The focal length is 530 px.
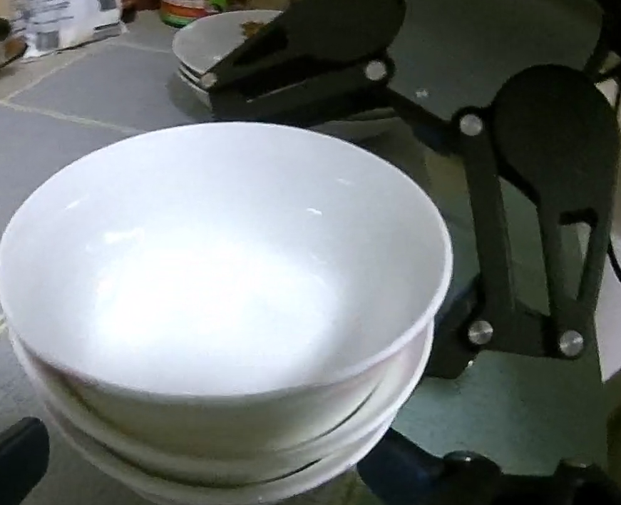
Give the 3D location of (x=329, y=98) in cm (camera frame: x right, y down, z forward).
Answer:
(0.8, -5.3, 18.0)

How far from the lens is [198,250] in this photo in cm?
16.2

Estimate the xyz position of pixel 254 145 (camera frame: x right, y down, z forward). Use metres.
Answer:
(-0.016, -0.032, 0.156)

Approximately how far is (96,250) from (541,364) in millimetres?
198

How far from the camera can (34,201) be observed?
127 millimetres

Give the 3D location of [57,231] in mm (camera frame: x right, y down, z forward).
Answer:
(-68, -7, 132)

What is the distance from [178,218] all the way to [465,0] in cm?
12.0

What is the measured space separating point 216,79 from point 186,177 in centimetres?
6.4

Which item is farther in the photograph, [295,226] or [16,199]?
[16,199]

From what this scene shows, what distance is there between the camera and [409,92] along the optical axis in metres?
0.17

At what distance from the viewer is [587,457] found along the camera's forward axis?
19.3 centimetres

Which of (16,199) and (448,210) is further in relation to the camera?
(448,210)

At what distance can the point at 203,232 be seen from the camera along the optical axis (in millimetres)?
162

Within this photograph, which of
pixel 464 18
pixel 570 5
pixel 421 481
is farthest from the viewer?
pixel 464 18

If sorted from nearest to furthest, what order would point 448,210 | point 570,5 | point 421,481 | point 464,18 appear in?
point 421,481 → point 570,5 → point 464,18 → point 448,210

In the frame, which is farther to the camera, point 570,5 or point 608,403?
point 608,403

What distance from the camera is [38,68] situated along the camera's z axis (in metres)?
0.41

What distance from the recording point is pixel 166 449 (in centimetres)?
9.5

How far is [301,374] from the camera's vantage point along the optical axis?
0.15 m

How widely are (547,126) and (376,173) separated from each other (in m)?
0.06

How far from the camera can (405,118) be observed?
173 millimetres

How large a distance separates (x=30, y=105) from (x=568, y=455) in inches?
15.86
